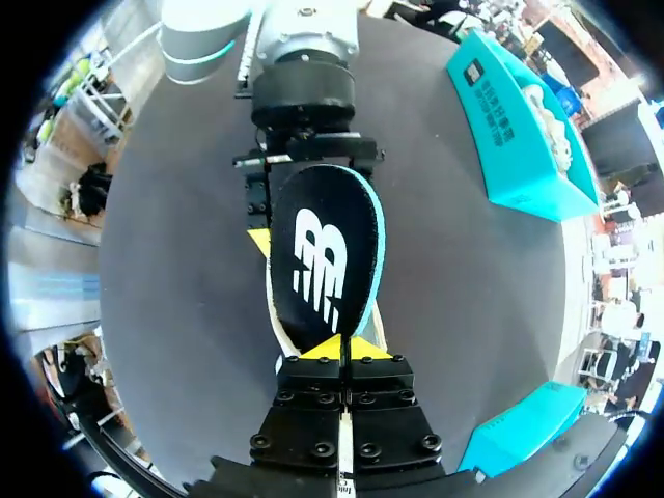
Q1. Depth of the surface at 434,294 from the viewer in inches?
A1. 10.3

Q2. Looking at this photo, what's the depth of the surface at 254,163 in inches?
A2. 6.6

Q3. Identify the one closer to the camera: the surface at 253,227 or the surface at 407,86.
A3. surface at 253,227

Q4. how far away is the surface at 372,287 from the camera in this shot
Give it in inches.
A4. 4.2

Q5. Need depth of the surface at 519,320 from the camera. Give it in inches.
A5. 11.4

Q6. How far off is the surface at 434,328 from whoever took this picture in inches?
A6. 10.1

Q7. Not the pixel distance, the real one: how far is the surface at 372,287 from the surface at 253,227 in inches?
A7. 5.0

